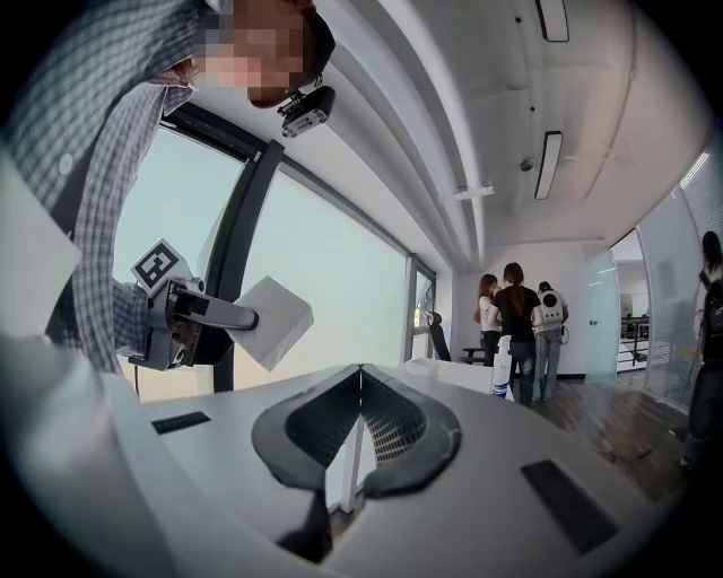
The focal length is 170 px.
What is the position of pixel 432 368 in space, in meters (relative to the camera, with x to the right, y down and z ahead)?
(0.344, 0.409, 0.751)

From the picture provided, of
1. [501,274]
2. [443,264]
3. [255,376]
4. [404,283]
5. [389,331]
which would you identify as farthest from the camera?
[501,274]

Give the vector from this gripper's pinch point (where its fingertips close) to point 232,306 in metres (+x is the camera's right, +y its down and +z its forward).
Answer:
(-0.149, -0.027, 0.070)

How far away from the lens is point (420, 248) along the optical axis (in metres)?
1.776

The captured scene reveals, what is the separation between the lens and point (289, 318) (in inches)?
8.72

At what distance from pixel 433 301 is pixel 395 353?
4.012ft

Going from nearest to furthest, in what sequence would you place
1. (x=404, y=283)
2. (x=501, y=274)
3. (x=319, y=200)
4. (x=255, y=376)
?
(x=255, y=376)
(x=319, y=200)
(x=404, y=283)
(x=501, y=274)

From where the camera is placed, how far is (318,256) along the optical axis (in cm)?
101.2

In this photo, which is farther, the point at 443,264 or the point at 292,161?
the point at 443,264

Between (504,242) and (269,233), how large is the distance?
393.3 centimetres

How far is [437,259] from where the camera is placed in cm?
201.0

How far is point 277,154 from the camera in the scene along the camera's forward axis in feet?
2.084

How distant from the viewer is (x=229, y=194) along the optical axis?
54.5 centimetres

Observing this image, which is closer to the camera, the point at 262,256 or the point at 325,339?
the point at 262,256

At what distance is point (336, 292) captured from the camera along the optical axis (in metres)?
1.118

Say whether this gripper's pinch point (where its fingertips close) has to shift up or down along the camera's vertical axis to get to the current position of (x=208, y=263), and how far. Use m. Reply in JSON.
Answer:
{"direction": "up", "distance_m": 0.130}

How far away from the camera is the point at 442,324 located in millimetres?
2415

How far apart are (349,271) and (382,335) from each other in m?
0.698

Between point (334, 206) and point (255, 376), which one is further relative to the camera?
point (334, 206)

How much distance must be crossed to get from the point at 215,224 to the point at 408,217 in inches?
46.47

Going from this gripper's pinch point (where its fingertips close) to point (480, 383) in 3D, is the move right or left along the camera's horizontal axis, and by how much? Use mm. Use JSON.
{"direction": "right", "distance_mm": 591}

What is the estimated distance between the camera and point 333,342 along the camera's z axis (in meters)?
1.082

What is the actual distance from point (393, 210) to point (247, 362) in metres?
1.259

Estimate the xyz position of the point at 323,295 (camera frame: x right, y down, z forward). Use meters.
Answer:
(-0.234, 0.064, 1.036)

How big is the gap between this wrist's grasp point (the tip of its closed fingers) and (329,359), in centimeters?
104.7

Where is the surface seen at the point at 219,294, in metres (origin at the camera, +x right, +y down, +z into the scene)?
(-0.492, 0.032, 0.494)

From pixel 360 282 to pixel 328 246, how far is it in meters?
0.398
